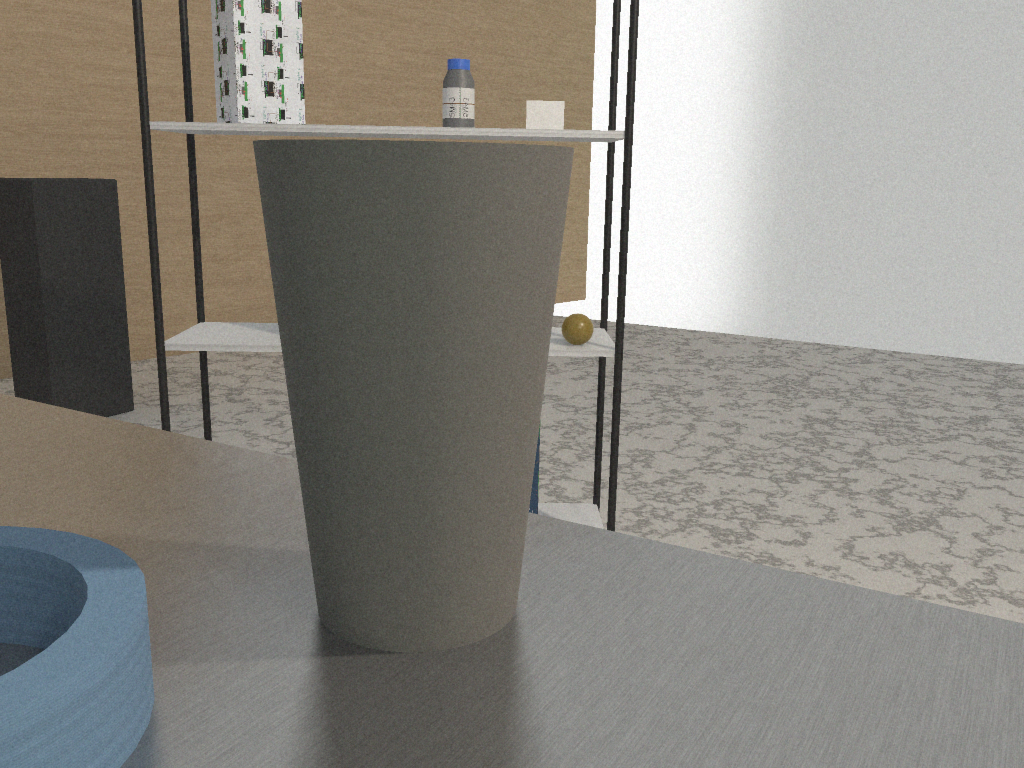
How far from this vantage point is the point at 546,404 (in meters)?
3.220

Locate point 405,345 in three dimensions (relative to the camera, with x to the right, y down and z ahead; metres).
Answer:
(-0.022, -0.008, 0.188)

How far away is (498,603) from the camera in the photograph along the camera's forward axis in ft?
0.716

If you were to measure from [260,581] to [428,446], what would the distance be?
0.264 feet

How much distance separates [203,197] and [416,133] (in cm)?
302.5

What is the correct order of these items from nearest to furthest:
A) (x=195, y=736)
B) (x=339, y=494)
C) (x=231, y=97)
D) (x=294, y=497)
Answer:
(x=195, y=736), (x=339, y=494), (x=294, y=497), (x=231, y=97)

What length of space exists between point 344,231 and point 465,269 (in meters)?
0.025

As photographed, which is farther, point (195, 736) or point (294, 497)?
point (294, 497)

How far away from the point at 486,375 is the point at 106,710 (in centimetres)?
9.4

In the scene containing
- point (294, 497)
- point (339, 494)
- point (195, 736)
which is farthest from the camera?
point (294, 497)

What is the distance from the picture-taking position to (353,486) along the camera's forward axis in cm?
20.0

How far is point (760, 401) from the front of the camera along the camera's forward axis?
3.319 metres

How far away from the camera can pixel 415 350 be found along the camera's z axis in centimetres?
18.8

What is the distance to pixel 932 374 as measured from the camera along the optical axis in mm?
3829

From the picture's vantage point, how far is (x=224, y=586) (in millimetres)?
242

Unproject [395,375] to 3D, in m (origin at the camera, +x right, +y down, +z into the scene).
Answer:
(-0.024, -0.002, 0.190)

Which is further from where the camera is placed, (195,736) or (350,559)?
(350,559)

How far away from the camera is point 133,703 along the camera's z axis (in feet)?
0.568

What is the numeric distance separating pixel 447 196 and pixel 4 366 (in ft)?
12.353

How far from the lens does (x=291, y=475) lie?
0.329 m

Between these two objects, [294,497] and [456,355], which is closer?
[456,355]

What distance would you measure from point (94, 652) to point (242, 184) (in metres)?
4.107

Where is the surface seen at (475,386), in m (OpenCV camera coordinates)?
(-0.008, 0.001, 0.194)
